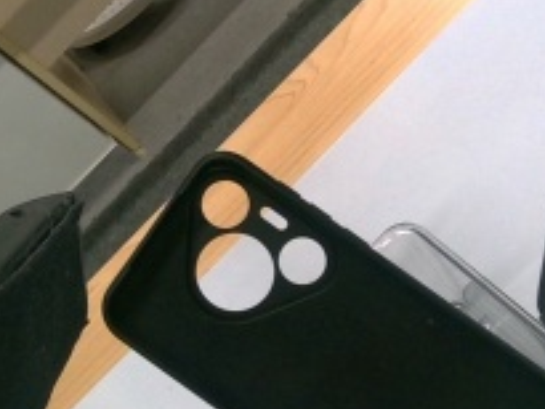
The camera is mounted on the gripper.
### How far into the scene is the black phone case located at (352, 375), counting from the camera? [m] Leave out the unit.
0.212

### How far is pixel (227, 261) from where the picture was taken? [m] Leave out the unit.
0.347

### What depth does the camera see pixel (139, 274) at? [m] Leave out the unit.
0.206

### Less than 0.8 meters from the camera: is that where pixel (219, 99) is? Yes or no?
No

### what is distance of pixel (17, 187) to the camera
[m] Leave out the unit.
1.351

